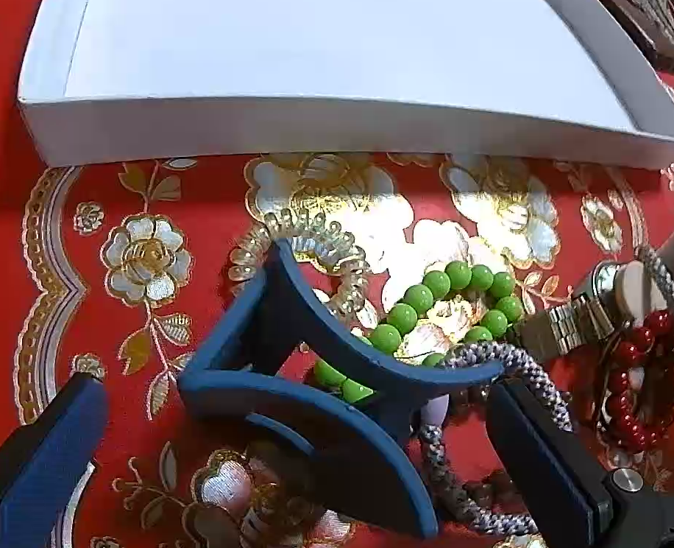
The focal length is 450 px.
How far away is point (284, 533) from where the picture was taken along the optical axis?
10.9 cm

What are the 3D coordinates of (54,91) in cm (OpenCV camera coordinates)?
(-9.9, -6.4, 12.8)

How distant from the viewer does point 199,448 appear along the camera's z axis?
0.368 ft

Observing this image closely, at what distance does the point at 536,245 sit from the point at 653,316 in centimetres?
5.7

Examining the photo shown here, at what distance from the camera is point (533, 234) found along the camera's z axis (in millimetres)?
175

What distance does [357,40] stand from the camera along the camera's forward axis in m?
0.19

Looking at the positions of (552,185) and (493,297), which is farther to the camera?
(552,185)

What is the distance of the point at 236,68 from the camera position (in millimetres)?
164

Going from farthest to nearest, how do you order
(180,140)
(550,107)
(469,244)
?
(550,107)
(469,244)
(180,140)

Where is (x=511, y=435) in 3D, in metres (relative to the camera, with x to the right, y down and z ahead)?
(0.042, 0.038, 0.097)

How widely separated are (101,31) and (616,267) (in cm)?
24.5

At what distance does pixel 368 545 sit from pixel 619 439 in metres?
0.11

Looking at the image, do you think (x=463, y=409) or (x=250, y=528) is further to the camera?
(x=463, y=409)

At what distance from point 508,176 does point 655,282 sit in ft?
0.26

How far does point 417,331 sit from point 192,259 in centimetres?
7.4

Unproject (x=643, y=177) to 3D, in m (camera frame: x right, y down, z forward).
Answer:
(0.186, -0.055, 0.224)

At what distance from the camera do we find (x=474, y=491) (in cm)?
12.2

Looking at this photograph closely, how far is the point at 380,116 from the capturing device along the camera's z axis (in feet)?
0.47

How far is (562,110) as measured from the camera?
21.9cm

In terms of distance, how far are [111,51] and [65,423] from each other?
147 millimetres

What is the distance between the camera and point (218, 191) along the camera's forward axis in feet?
0.47

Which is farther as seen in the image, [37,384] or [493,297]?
[493,297]

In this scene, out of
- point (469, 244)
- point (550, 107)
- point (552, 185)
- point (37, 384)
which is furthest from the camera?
point (550, 107)
